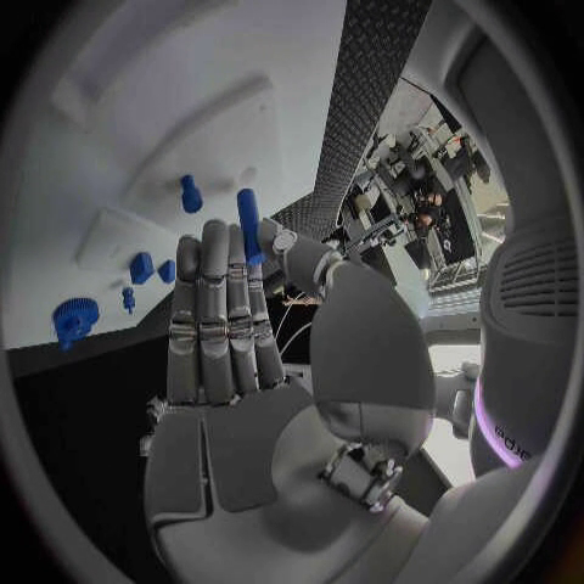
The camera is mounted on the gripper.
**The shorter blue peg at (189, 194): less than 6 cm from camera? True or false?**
False

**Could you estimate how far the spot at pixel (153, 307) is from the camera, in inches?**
9.4 in

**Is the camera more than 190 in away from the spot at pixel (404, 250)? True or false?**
False

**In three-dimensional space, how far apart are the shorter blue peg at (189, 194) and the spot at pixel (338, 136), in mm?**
160 mm

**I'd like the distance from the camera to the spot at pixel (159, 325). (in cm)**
35.0 cm

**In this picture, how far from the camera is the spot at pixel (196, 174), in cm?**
9.3 cm

